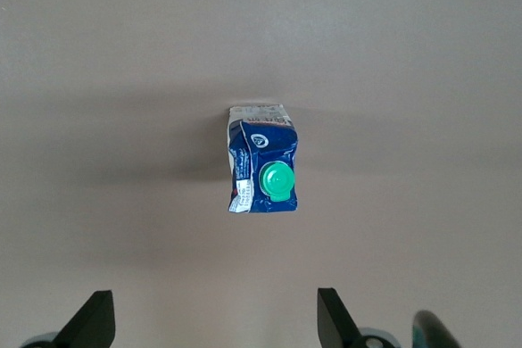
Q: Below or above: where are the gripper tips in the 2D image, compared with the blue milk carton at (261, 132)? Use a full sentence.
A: In the 2D image, the gripper tips are below the blue milk carton at (261, 132).
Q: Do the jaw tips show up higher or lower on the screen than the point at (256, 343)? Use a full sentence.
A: The jaw tips are higher in the photo.
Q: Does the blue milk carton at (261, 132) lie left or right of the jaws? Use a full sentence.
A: With the gripper as reference, the blue milk carton at (261, 132) sits to the right.
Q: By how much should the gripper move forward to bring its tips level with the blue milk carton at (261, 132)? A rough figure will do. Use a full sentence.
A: Along where the gripper points, the separation between its tips and the blue milk carton at (261, 132) is 0.18 meters.
